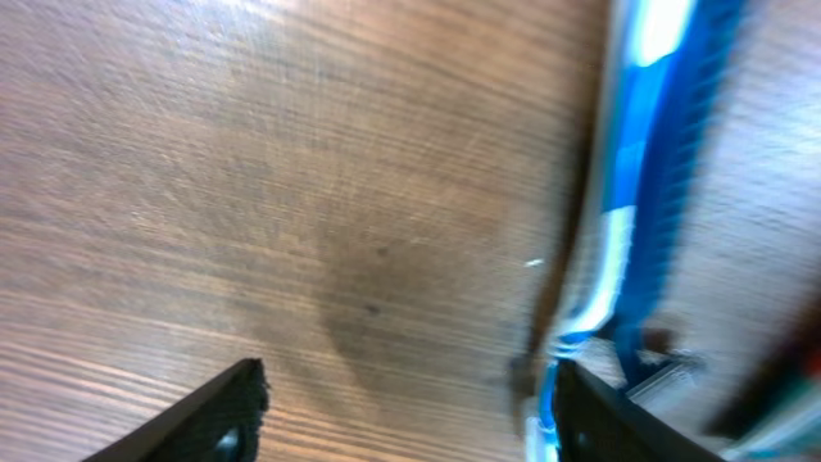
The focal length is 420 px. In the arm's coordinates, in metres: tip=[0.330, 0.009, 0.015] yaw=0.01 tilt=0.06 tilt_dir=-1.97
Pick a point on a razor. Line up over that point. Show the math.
Razor: pixel (648, 180)
Spot straight below the gripper: (411, 300)
Gap right in the picture ≈ 0.054 m
Gap up in the picture ≈ 0.039 m
Picture right, in the arm's axes = (cos(yaw), sin(yaw)) = (cos(0.01), sin(0.01)) = (1.000, 0.010)
Picture up, in the arm's axes = (-sin(yaw), cos(yaw)) = (-0.010, 1.000)
Move = gap right × picture right + gap up × picture up = 0.054 × (1.000, 0.010) + 0.039 × (-0.010, 1.000) = (0.054, 0.040) m
New position = tip + move = (0.330, 0.009) + (0.054, 0.040) = (0.384, 0.049) m
Distance to move = √(0.054² + 0.040²) = 0.067 m
Lined up to begin with (within 0.02 m)? 0.067 ≥ 0.02, so no
